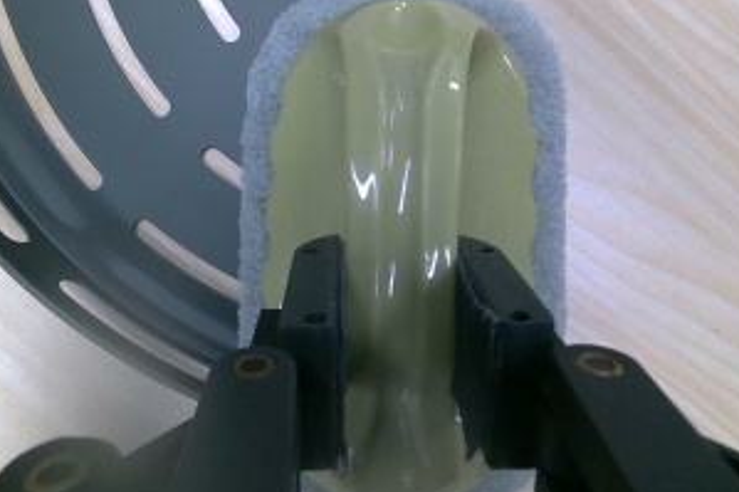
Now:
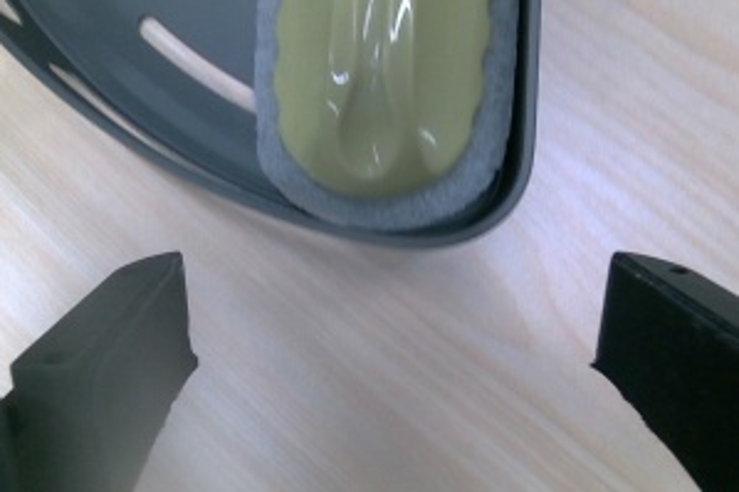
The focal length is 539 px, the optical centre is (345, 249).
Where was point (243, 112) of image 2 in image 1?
[230, 300]
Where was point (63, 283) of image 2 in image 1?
hidden
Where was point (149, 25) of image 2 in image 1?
[144, 226]
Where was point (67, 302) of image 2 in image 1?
hidden
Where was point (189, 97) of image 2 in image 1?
[184, 291]
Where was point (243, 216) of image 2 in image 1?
hidden
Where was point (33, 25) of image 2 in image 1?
[37, 236]
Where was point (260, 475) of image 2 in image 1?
out of view
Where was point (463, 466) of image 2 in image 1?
out of view
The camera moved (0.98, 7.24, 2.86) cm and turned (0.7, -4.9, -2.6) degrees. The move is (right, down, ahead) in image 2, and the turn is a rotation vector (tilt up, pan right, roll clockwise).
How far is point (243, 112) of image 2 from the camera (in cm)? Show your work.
Match in image 1: (230, 300)
Lens distortion: small
Corrected for the turn = (230, 300) rotated by (-0.7, 4.9, 2.6) degrees = (275, 302)
Parallax in y = 302 - 112 = 190 px
Pixels from centre = 302 - 249 = 53 px
Depth = (focal length · move down - pixels from centre · move ahead) / parallax = (539 · 7.24 - 53 · 2.86) / 190 = (3902.36 - 151.58) / 190 = 3750.78 / 190 = 19.7 cm
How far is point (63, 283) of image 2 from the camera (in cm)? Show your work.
Match in image 1: hidden, so can't triangulate
Depth ≈ 20.9 cm
